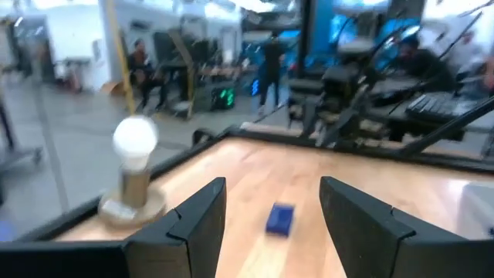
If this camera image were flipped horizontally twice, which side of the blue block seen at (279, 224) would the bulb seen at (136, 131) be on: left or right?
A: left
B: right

A

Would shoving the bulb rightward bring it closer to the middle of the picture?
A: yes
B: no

A

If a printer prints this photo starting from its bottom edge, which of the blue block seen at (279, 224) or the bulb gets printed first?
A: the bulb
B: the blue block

B

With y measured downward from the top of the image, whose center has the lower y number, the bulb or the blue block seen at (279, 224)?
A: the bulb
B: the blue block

A

